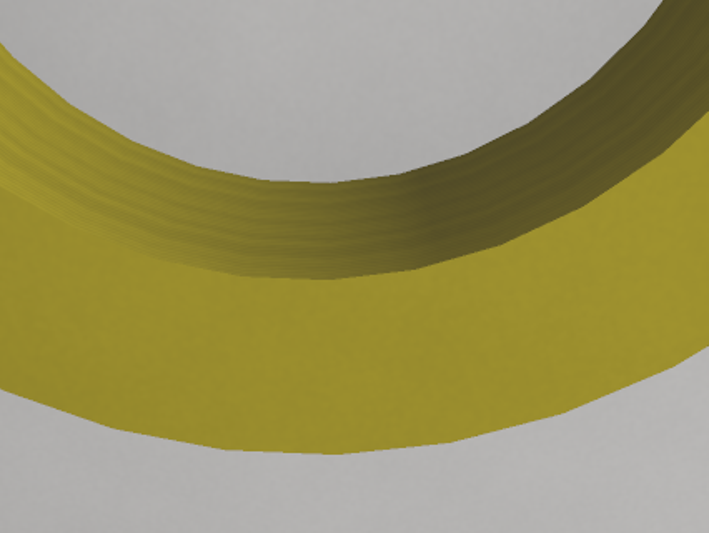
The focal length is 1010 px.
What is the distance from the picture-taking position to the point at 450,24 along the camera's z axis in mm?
94

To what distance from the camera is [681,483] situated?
114 millimetres

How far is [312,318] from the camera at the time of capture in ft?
0.259

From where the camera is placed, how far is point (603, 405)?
11.0 centimetres

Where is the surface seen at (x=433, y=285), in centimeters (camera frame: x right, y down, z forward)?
(0.6, 0.1, 7.8)

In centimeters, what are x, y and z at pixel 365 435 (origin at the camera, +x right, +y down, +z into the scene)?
(0.1, 1.4, 8.3)

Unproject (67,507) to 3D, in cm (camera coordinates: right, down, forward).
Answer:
(-3.3, 2.8, 11.4)

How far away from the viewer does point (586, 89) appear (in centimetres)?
9.5

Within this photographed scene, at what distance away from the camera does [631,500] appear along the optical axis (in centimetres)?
11.5

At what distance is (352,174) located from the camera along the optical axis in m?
0.099

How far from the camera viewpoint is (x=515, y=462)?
113mm

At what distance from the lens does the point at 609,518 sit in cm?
11.6
